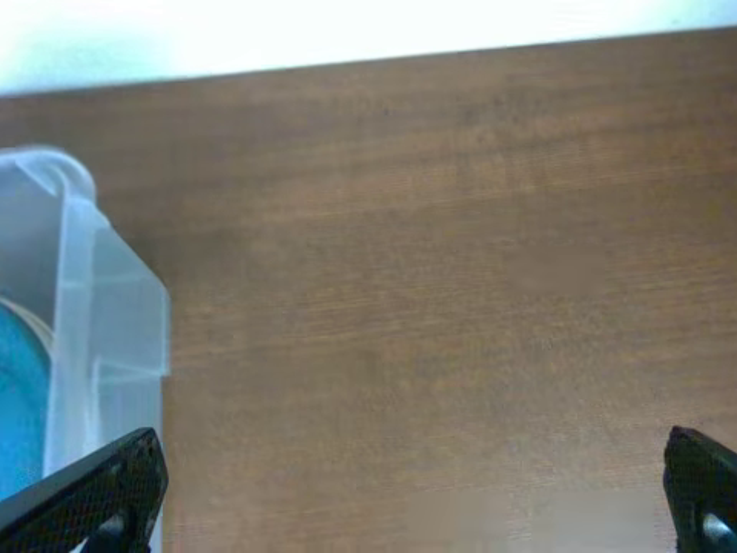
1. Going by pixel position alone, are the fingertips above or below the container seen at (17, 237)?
below
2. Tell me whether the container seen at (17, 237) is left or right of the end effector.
left
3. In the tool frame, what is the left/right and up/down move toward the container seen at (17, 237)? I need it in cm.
left 21 centimetres / down 2 centimetres
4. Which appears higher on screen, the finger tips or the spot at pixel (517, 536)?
the finger tips
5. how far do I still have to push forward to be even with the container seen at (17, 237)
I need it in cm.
18 centimetres
